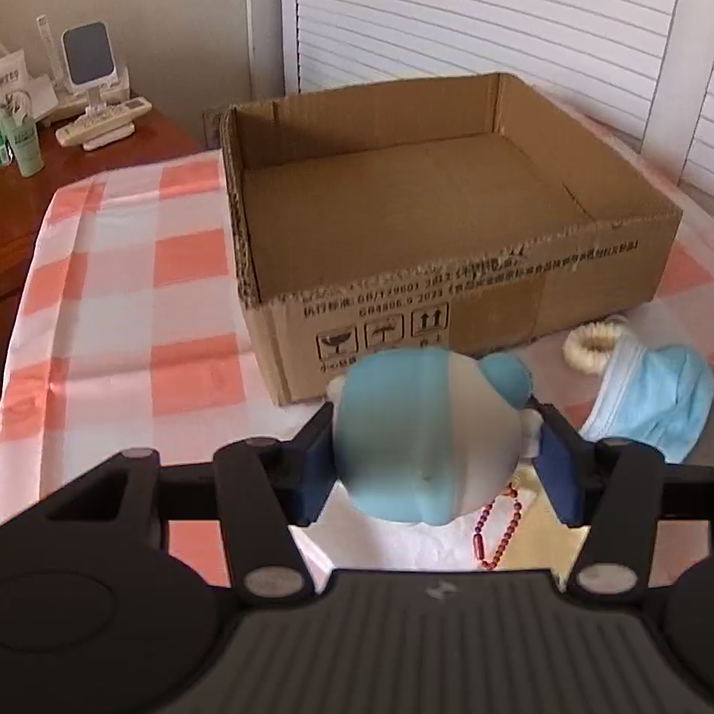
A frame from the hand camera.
To push the pink-and-white checked cloth @ [128, 348] off the farther of the photo's left and right edges, which side of it do I poke, left or right?
=> left
With x increasing rightward, is the step dx from the pink-and-white checked cloth @ [128, 348] to the image centre positive?
=> yes
